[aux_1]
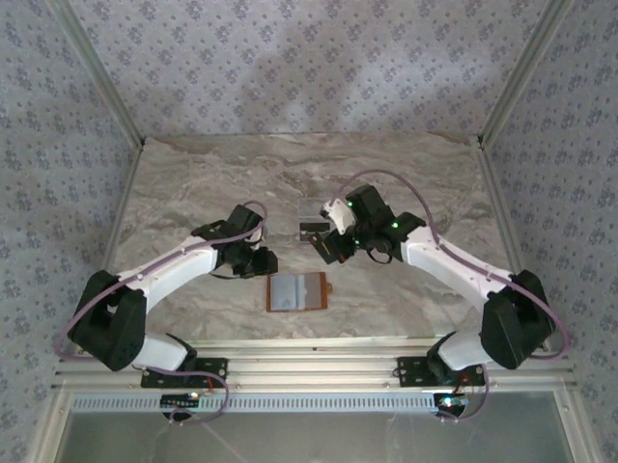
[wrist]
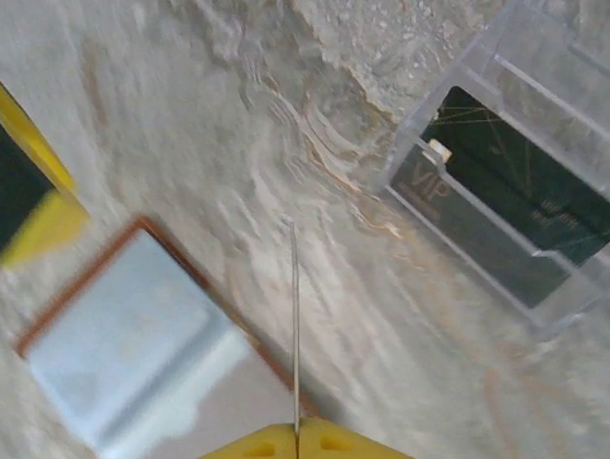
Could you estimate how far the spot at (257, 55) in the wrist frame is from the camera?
approximately 28.9 cm
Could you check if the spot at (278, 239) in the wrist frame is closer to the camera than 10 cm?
no
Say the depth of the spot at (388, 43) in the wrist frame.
approximately 27.3 cm
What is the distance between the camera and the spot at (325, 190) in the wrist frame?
approximately 25.7 cm
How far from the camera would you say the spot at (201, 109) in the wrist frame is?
approximately 28.8 cm
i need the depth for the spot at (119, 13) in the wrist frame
approximately 32.2 cm
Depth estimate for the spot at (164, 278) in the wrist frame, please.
approximately 24.9 cm
